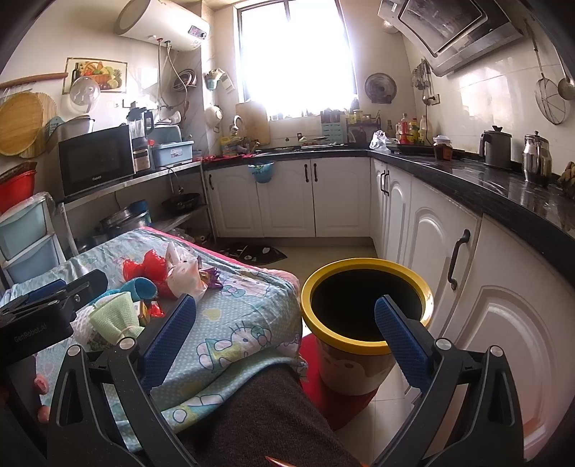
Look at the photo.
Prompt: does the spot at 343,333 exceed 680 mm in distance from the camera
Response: no

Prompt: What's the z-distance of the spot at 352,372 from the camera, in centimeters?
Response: roughly 35.9 cm

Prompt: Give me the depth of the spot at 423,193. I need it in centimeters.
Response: roughly 51.7 cm

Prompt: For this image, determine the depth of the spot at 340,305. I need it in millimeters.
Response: roughly 529 mm

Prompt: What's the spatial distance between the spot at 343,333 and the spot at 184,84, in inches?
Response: roughly 82.4 in

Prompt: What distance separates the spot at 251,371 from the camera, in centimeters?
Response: roughly 25.0 cm

